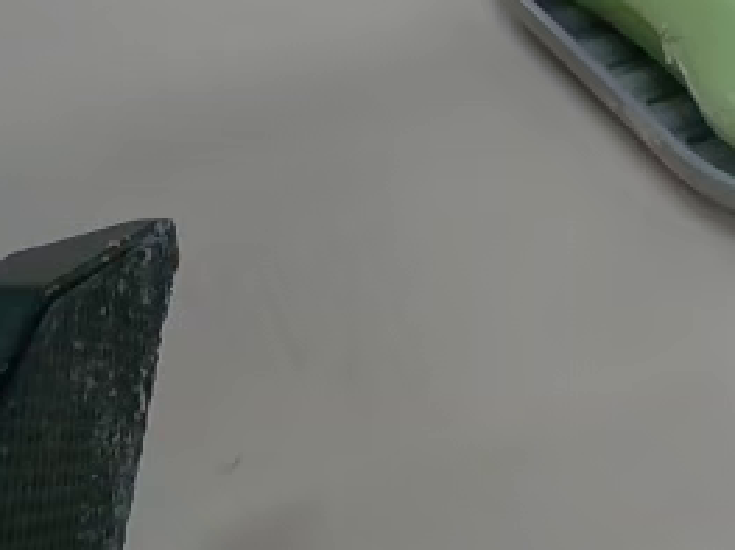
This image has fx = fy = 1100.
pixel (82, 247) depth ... 3.7 inches
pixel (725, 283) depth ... 6.2 inches
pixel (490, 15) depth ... 8.2 inches
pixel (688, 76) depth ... 6.6 inches
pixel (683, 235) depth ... 6.5 inches
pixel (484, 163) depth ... 7.1 inches
